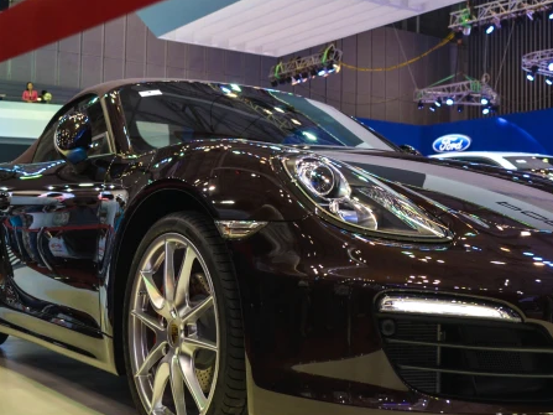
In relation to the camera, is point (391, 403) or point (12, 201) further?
point (12, 201)

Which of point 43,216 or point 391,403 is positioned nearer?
point 391,403

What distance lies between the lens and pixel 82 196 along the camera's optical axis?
2879 millimetres

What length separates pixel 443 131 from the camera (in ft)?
76.6

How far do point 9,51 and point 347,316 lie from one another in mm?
957

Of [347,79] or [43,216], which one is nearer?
[43,216]

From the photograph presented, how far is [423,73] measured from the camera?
91.0ft

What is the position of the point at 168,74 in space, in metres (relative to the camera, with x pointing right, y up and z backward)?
(-3.01, 3.72, -23.41)

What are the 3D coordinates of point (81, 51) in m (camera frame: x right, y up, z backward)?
(-5.21, 4.18, -22.46)

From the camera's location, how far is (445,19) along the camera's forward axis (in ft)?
90.8

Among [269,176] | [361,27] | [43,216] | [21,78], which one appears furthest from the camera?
[21,78]

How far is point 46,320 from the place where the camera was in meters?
3.20

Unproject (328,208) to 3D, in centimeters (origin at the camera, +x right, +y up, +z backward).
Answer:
(13, 0, -206)

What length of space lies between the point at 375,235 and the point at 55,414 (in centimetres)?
147

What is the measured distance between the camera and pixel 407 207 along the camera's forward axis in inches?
83.9

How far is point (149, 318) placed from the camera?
2.50m

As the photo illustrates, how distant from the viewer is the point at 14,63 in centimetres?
2183

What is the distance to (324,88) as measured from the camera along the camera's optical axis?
2572 centimetres

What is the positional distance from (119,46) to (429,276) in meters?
22.0

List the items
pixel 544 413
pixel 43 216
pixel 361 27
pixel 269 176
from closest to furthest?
1. pixel 544 413
2. pixel 269 176
3. pixel 43 216
4. pixel 361 27

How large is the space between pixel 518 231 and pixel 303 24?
14.2m

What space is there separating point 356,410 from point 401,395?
107 mm

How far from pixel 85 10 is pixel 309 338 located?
42.6 inches
